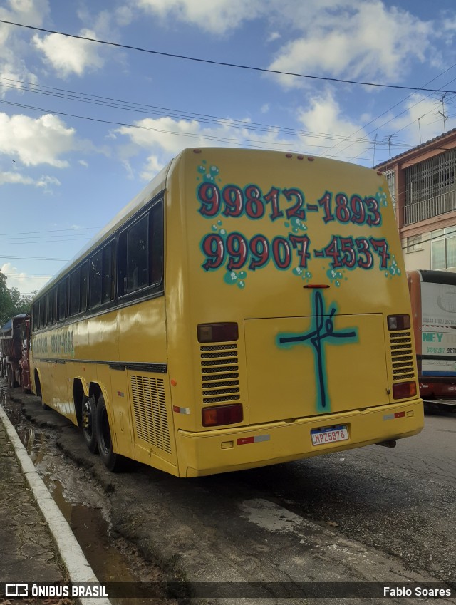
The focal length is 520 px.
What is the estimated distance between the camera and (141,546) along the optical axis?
4.10 metres

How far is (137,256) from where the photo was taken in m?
5.27

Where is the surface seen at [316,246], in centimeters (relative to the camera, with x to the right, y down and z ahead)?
(80, -50, 471)

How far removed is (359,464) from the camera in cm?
613

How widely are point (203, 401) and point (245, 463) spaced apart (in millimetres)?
608

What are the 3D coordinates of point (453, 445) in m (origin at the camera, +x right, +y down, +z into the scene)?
(3.11, 1.98, 7.20)

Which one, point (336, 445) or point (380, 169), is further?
point (380, 169)

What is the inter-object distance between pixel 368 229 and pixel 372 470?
9.01ft

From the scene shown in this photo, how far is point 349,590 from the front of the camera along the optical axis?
3.19 metres

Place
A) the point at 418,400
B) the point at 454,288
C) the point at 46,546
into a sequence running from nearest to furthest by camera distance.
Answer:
the point at 46,546 < the point at 418,400 < the point at 454,288

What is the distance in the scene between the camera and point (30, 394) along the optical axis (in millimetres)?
17672

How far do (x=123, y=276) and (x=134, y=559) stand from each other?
9.29 ft

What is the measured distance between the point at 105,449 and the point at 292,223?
3896mm

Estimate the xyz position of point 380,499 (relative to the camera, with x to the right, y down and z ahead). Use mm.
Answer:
(1433, 1844, 4895)

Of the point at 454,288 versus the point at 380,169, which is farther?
the point at 380,169

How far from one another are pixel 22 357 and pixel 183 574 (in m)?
16.2

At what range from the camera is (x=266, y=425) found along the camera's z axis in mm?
4254

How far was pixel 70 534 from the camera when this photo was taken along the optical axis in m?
4.45

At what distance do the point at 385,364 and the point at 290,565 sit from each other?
2078 mm

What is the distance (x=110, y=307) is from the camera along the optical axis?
607cm

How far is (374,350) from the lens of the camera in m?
4.82

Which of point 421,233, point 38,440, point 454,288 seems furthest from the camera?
point 421,233

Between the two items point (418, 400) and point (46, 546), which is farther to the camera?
point (418, 400)
